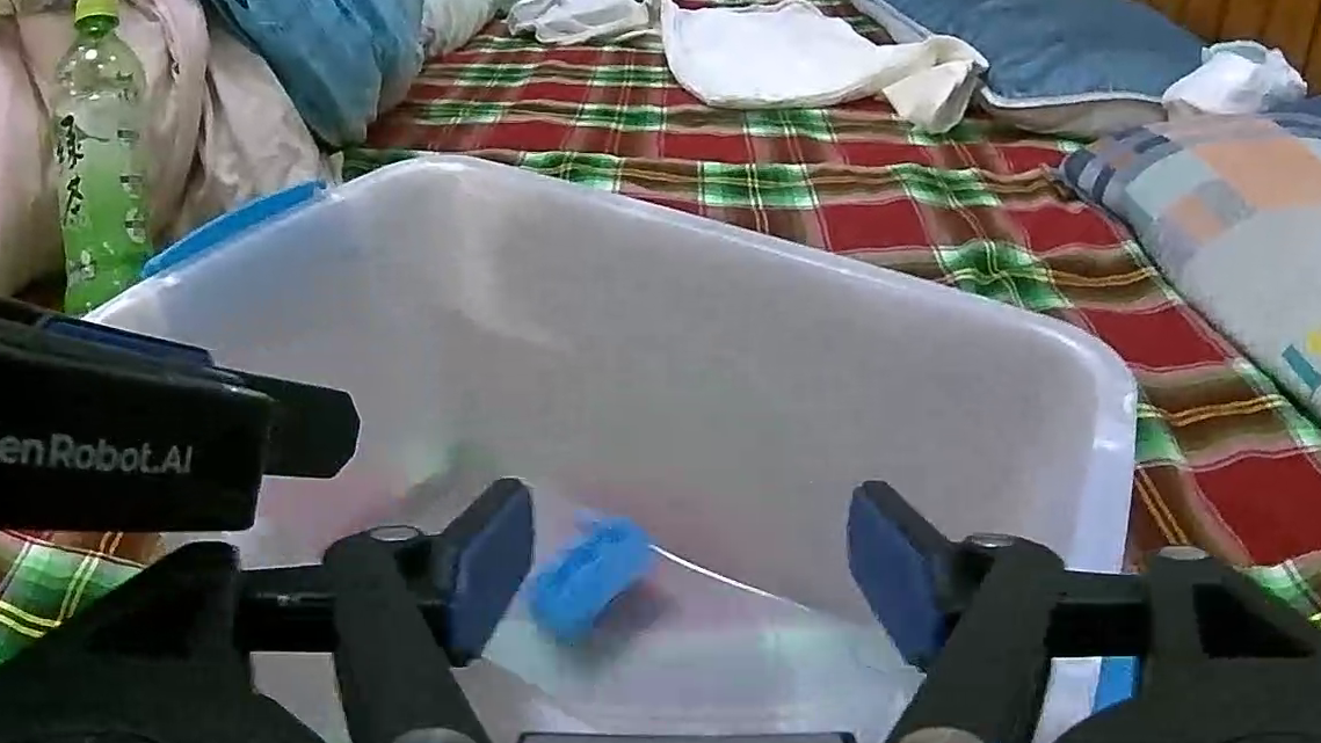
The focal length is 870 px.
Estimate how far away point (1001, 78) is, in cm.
85.1
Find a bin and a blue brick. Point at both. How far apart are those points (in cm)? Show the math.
Bin: pixel (937, 317), depth: about 24.7 cm
Blue brick: pixel (589, 577), depth: about 29.4 cm
Difference in the image plane: about 14.3 cm
Depth difference = 29.4 - 24.7 = 4.7 cm
Distance = sqrt(difference in the image plane^2 + depth difference^2) = sqrt(14.3^2 + 4.7^2) = 15.1 cm
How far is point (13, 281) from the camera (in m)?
0.437
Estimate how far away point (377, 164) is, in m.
0.685
